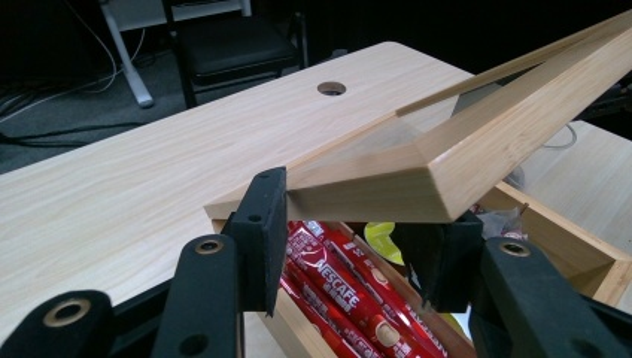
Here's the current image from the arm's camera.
<question>Now find how far the lid at <449, 158> is from the spot at pixel <407, 290>. Use metres.</question>
<answer>Straight line: 0.173 m.</answer>
